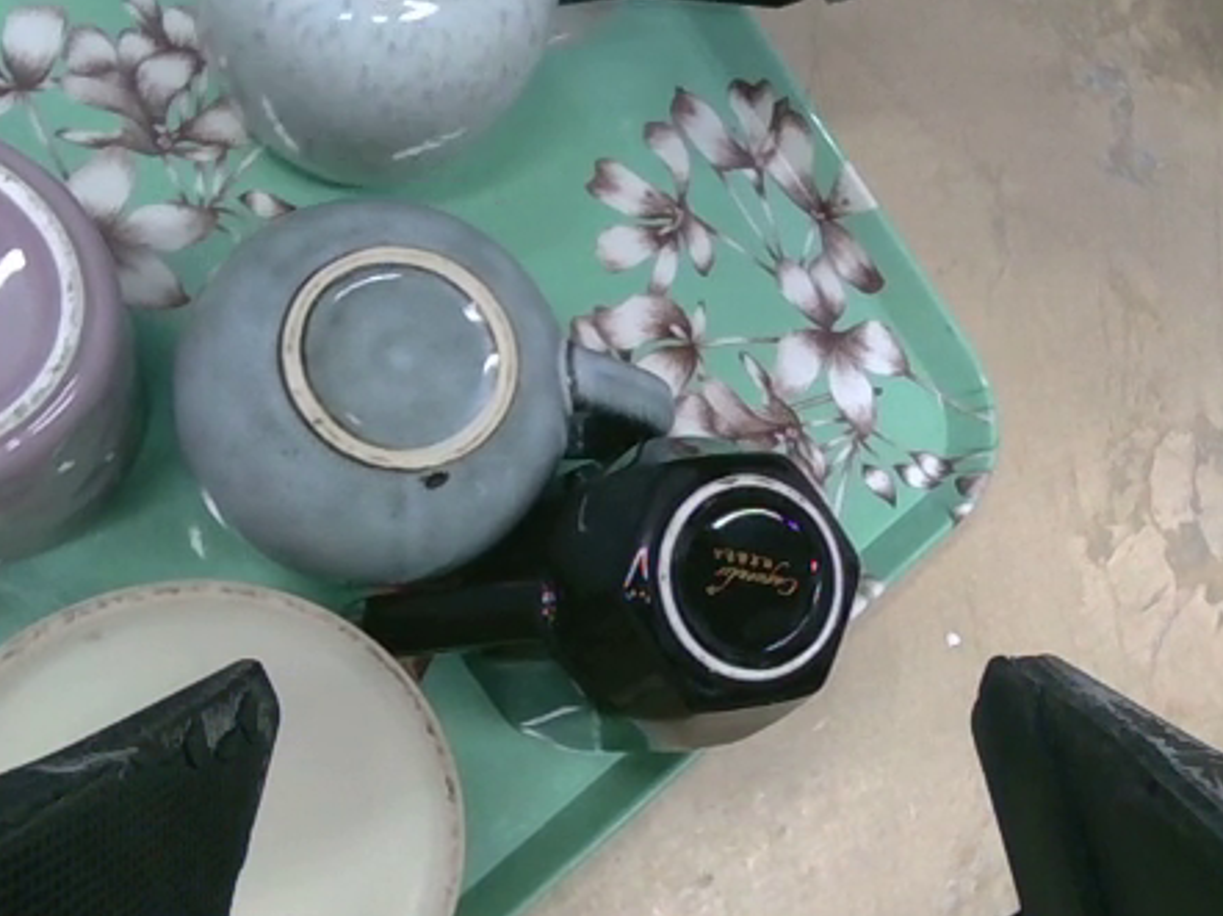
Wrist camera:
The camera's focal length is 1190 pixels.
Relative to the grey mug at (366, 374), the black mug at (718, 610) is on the right in the image.
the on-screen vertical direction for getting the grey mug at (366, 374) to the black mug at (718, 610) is down
